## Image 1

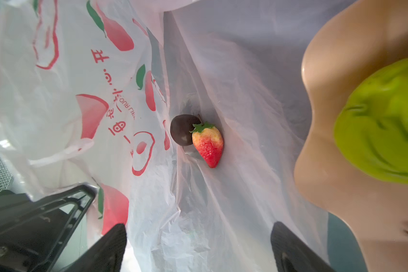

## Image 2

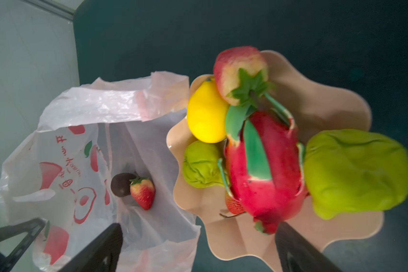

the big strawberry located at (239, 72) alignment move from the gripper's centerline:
3.9 cm right, 7.3 cm up
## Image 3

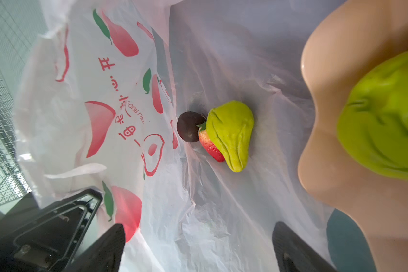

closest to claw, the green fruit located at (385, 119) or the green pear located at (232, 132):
The green fruit
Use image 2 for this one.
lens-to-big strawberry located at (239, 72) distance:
14.1 cm
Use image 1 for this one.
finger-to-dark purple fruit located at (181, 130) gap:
21.3 cm
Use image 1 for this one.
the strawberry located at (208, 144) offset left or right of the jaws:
2.3 cm right
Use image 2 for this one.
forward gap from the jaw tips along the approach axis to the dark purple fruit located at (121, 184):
25.0 cm
